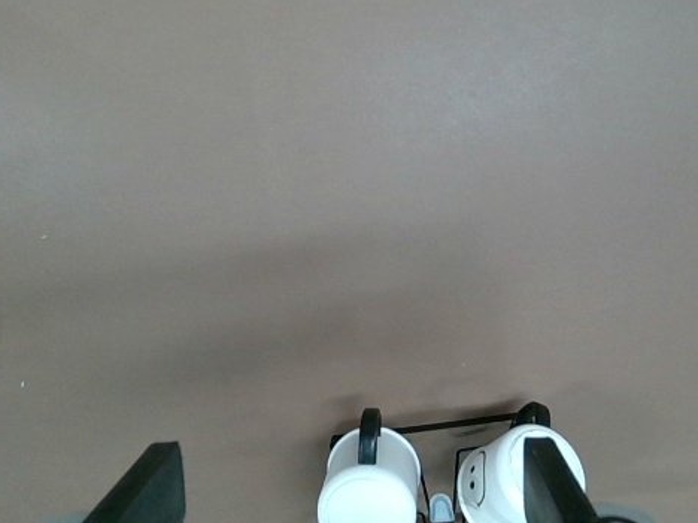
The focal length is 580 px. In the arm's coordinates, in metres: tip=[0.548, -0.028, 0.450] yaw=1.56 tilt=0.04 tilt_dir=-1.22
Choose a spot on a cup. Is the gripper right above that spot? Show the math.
Cup: at (367, 496)
Going straight down, the gripper lands at: (396, 239)
Gap right in the image ≈ -0.024 m
Gap up in the image ≈ -0.210 m
Image right, in the arm's axes = (cos(yaw), sin(yaw)) = (cos(1.56), sin(1.56)) = (0.011, 1.000)
Image up, in the arm's axes = (-sin(yaw), cos(yaw)) = (-1.000, 0.011)
Move = gap right × image right + gap up × image up = -0.024 × (0.011, 1.000) + (-0.210) × (-1.000, 0.011) = (0.210, -0.026) m
New position = tip + move = (0.548, -0.028) + (0.210, -0.026) = (0.758, -0.054) m
Length of the move = √(0.210² + (-0.026)²) = 0.212 m
Lined up (within 0.02 m)? 0.212 ≥ 0.02, so no
